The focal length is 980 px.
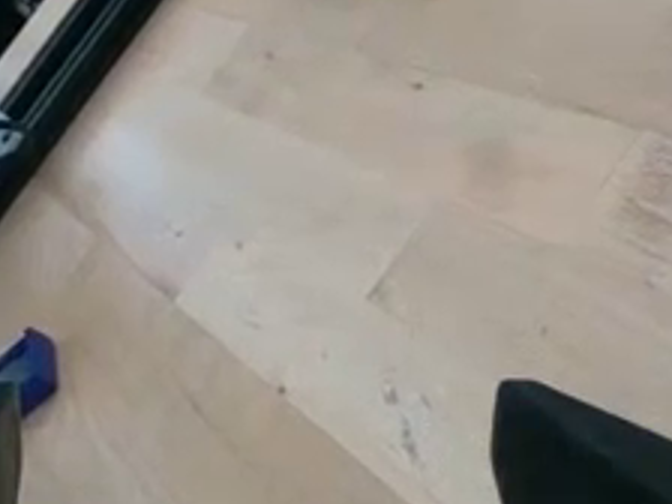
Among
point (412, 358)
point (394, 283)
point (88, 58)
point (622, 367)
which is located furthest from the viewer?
point (88, 58)

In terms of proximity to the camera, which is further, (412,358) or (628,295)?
(412,358)

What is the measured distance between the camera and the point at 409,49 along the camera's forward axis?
432 millimetres

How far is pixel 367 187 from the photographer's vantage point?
0.403 m

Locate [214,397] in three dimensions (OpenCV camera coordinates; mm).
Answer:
(-50, 59, 392)

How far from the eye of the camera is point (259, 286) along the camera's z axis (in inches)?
16.23

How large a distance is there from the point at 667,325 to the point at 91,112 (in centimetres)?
40.0

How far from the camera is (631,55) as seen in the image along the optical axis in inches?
14.01

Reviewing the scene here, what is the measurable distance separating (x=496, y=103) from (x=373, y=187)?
0.057 m

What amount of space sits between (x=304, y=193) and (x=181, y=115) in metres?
0.128

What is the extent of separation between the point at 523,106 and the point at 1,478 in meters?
0.310

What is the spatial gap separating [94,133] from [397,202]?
26.1 cm

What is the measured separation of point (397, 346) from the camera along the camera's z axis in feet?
1.149

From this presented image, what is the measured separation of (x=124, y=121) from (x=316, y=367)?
255 millimetres

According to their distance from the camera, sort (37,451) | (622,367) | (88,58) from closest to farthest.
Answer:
1. (622,367)
2. (37,451)
3. (88,58)

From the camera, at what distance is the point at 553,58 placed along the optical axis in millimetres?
378

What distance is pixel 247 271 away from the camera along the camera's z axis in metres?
0.421

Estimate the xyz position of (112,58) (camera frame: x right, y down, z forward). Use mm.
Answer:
(-144, -124, 608)

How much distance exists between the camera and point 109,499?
0.398 metres

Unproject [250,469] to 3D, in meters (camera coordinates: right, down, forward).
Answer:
(-0.033, 0.081, 0.360)

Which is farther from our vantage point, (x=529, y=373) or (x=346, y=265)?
(x=346, y=265)

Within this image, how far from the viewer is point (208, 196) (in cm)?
47.0
